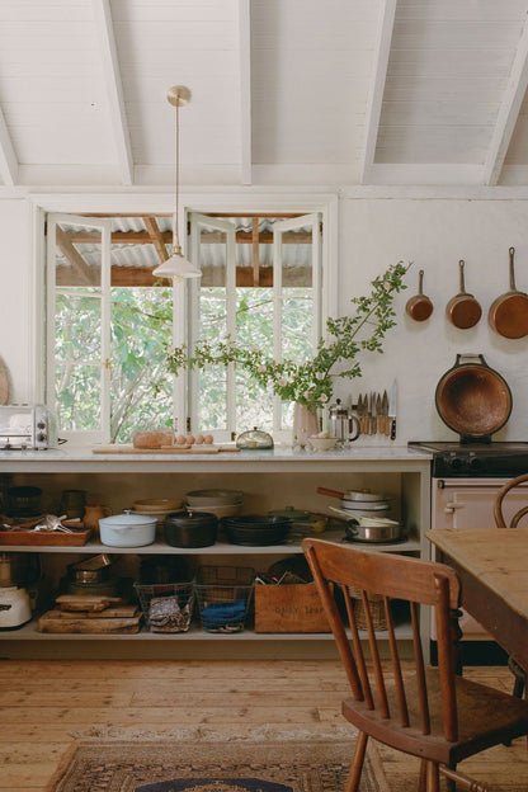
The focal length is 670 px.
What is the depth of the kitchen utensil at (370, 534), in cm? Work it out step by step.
Edges: (345, 534), (401, 532)
True size ≈ 28.4 cm
Apparent size = √((401 − 345)² + (534 − 532)²) = 56 px
Distance from the camera = focal length × true size ÷ apparent size = 670 × 28.4 ÷ 56 = 339.8 cm
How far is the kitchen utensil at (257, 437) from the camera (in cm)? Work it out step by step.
Edges: (235, 441), (273, 441)
True size ≈ 21.2 cm
Apparent size = 273 − 235 = 38 px
Distance from the camera = focal length × true size ÷ apparent size = 670 × 21.2 ÷ 38 = 373.8 cm
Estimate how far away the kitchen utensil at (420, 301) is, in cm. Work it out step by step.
Edges: (423, 270), (406, 314)
True size ≈ 27.3 cm
Apparent size = √((423 − 406)² + (314 − 270)²) = 47 px
Distance from the camera = focal length × true size ÷ apparent size = 670 × 27.3 ÷ 47 = 389.2 cm
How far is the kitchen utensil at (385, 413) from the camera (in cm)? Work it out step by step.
Edges: (384, 390), (387, 437)
True size ≈ 27.2 cm
Apparent size = √((387 − 384)² + (437 − 390)²) = 47 px
Distance from the camera = focal length × true size ÷ apparent size = 670 × 27.2 ÷ 47 = 387.7 cm
